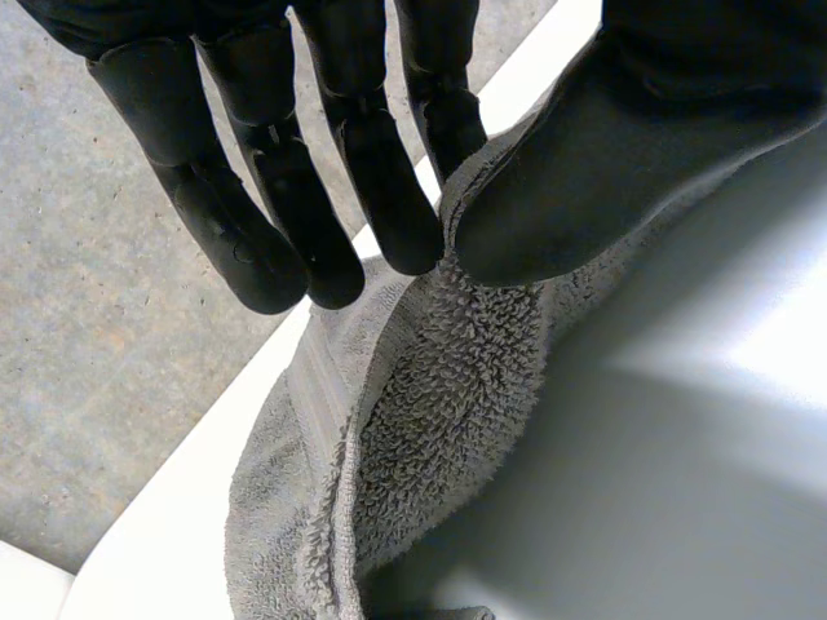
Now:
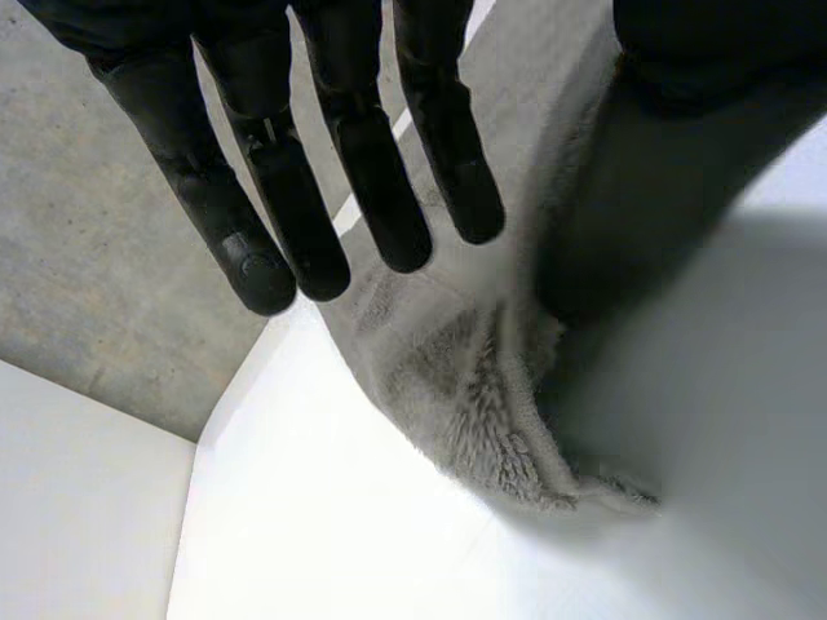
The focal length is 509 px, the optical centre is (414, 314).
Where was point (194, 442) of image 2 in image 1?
[73, 573]
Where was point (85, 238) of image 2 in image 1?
[2, 362]
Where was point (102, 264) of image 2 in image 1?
[14, 387]
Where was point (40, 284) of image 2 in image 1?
out of view
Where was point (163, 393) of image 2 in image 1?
[50, 519]
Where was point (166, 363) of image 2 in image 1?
[59, 488]
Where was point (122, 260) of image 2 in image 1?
[35, 384]
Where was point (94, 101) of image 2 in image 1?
[40, 241]
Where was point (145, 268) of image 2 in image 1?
[57, 393]
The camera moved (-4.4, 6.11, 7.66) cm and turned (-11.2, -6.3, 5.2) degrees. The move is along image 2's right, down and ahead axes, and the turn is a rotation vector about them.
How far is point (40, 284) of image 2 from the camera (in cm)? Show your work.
Match in image 1: out of view, so can't triangulate
Depth ≈ 55.7 cm
